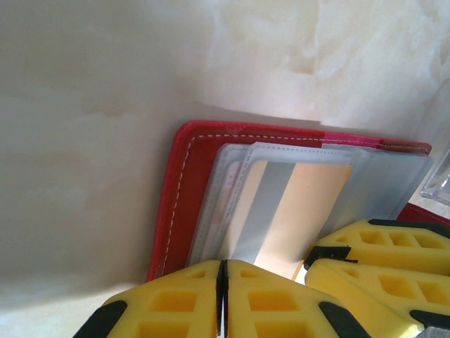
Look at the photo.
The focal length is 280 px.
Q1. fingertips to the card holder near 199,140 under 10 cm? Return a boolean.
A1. true

